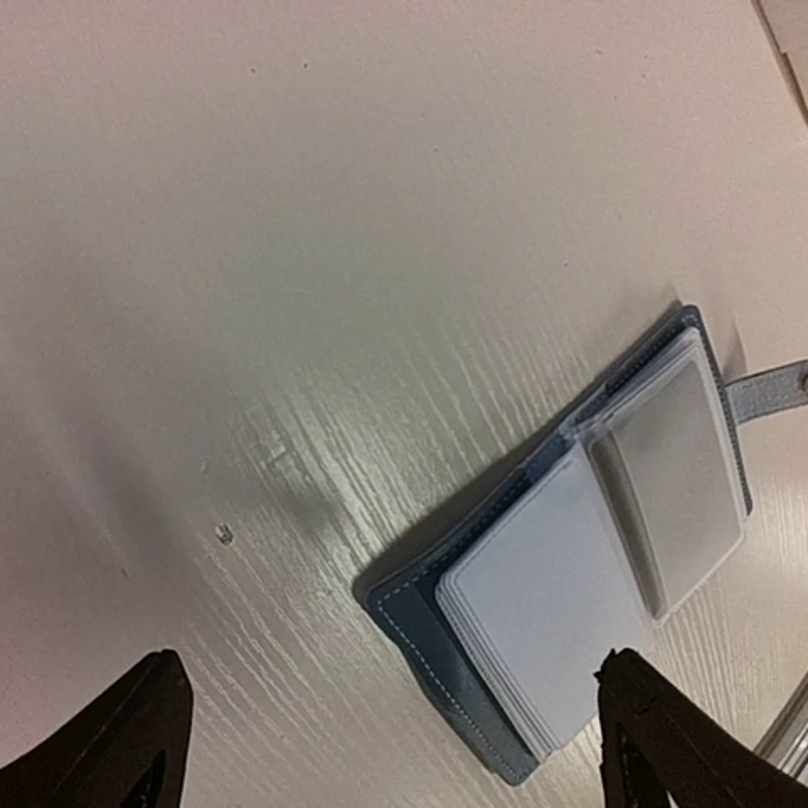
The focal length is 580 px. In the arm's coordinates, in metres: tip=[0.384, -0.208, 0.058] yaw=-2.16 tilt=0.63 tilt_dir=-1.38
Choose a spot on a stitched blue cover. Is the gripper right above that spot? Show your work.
Stitched blue cover: pixel (401, 605)
Going straight down, the gripper lands at: (298, 599)
Error right in the image ≈ 0.027 m
Error up in the image ≈ -0.004 m
Image right, in the arm's axes = (cos(yaw), sin(yaw)) = (cos(-2.16), sin(-2.16)) = (-0.556, -0.831)
Image up, in the arm's axes = (-sin(yaw), cos(yaw)) = (0.831, -0.556)
Move = error right * image right + error up * image up = 0.027 * (-0.556, -0.831) + (-0.004) * (0.831, -0.556) = (-0.018, -0.020) m
New position = tip + move = (0.384, -0.208) + (-0.018, -0.020) = (0.366, -0.228) m
Length of the move = sqrt((-0.018)^2 + (-0.020)^2) = 0.027 m
Lined up (within 0.02 m)? 0.027 >= 0.02, so no
